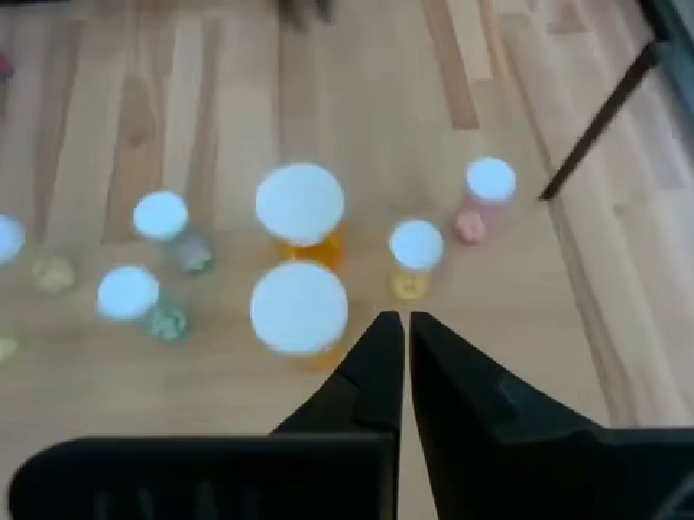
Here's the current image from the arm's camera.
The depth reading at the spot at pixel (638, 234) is 0.34 meters.
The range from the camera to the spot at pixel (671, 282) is 0.33 meters.
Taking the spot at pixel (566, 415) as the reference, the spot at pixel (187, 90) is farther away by 0.36 meters.
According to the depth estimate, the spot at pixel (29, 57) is 0.44 meters from the camera.
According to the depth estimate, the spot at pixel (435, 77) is 0.41 meters from the camera.
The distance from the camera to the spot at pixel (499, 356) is 0.27 meters.
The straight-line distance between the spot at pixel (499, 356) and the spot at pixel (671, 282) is 0.16 meters.
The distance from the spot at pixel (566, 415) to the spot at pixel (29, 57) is 0.54 meters.
